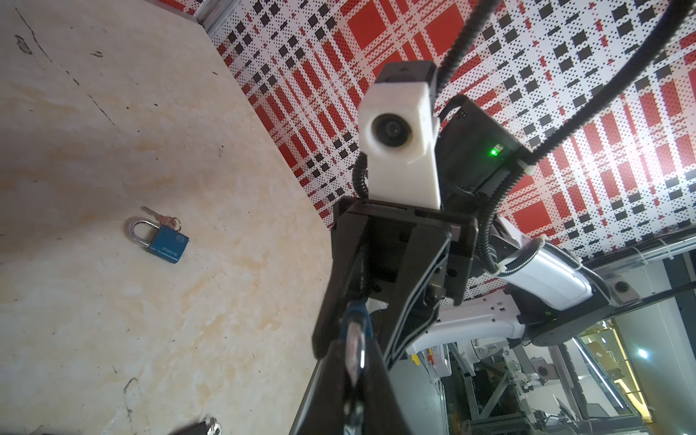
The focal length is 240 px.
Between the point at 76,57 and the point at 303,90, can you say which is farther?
the point at 303,90

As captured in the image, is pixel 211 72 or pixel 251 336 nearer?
pixel 251 336

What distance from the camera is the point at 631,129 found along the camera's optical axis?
532 mm

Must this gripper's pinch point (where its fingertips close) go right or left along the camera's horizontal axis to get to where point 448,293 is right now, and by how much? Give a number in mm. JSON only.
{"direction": "right", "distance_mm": 68}

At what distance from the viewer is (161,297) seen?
0.287 metres

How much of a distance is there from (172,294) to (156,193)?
13.1 centimetres

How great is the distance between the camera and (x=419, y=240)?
141 millimetres

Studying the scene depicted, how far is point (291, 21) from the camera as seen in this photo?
23.78 inches

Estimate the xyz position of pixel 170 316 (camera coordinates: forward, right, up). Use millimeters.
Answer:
(287, -214, -111)

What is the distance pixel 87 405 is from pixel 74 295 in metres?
0.090

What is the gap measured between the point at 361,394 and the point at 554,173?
28.54 inches

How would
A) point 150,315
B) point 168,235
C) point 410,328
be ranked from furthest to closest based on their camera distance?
point 168,235
point 150,315
point 410,328

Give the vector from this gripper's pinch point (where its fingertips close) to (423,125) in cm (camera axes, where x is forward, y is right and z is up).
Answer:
(2.2, 3.4, 9.1)

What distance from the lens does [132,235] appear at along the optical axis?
0.935 feet

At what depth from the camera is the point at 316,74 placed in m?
0.633

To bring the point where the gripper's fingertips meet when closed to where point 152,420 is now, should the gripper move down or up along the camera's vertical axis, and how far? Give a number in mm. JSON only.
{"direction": "down", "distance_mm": 136}

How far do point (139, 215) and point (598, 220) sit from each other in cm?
92.4

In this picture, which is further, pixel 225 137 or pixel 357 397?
pixel 225 137

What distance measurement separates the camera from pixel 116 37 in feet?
1.252

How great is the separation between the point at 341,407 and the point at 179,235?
13.47 inches

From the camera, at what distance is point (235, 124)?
537 mm

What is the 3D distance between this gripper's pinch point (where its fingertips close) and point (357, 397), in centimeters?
2.3

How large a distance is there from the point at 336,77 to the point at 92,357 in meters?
0.634

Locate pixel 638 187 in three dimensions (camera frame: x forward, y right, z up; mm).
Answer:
(565, 660, 60)

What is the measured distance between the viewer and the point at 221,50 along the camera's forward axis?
66.3cm

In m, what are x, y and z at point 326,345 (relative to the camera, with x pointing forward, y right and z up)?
(0.117, -0.013, -0.058)

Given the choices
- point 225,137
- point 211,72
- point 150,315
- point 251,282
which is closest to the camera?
point 150,315
